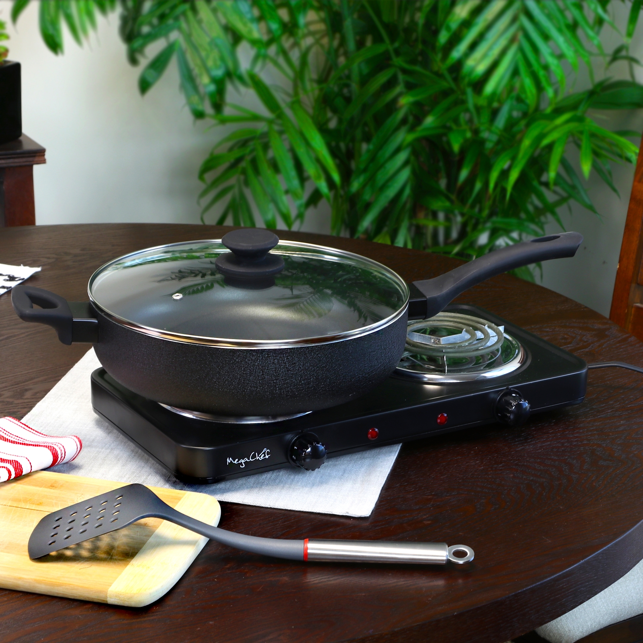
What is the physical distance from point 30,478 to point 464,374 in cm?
43

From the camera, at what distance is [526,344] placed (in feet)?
2.88

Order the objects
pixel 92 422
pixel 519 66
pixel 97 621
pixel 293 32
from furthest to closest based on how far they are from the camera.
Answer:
pixel 293 32 → pixel 519 66 → pixel 92 422 → pixel 97 621

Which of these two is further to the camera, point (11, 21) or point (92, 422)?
point (11, 21)

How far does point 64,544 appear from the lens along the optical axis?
542 mm

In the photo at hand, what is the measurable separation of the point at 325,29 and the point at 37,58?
1029mm

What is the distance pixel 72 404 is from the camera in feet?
2.67

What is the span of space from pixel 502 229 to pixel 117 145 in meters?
1.48

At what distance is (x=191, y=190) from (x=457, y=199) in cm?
109

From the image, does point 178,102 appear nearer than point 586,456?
No

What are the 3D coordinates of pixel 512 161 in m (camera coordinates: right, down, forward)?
(0.58, -0.49, 2.27)

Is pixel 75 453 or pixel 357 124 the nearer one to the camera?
pixel 75 453

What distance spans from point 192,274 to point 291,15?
1776 millimetres

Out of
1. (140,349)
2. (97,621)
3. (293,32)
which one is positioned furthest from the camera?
(293,32)

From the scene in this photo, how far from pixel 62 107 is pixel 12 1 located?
38 centimetres

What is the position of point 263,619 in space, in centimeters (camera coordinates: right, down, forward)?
(-4, 20, 51)

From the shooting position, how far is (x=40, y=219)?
2.83 m

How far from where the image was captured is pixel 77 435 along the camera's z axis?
75 cm

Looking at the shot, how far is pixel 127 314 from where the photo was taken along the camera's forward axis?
640 mm

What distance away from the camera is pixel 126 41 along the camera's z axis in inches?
105

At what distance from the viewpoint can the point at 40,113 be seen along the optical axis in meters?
2.69

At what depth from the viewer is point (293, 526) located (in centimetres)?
61

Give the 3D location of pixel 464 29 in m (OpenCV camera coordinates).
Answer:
(0.45, -0.93, 2.36)
